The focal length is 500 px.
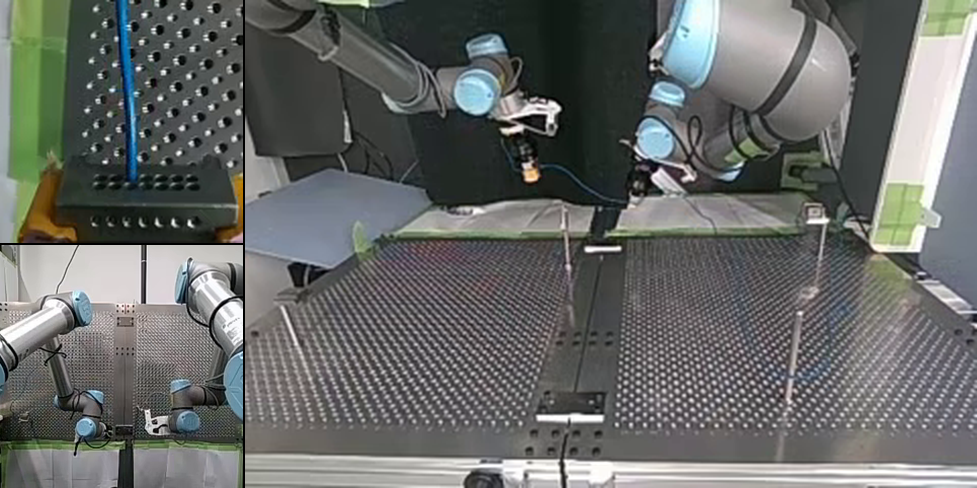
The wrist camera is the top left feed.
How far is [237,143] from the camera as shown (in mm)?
369

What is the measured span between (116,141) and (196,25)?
0.367ft

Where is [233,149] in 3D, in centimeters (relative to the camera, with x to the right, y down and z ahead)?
(8.3, 2.1, 37.1)

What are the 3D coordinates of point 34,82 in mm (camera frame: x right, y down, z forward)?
(-72, -32, 422)

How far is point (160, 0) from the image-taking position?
14.57 inches

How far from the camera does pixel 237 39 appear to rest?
14.03 inches

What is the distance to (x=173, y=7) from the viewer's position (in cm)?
36.6

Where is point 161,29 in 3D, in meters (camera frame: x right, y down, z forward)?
(0.030, -0.069, 0.377)

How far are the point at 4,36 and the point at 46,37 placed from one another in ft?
0.131

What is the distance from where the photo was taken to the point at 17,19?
0.415 meters

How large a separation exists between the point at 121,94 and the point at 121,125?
2.4cm

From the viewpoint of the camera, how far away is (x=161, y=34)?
373mm

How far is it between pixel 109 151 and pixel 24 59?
0.105m

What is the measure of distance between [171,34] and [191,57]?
0.075ft

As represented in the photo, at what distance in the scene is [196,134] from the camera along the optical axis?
1.244 feet

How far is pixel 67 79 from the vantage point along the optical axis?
1.344ft

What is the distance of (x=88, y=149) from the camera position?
416 millimetres
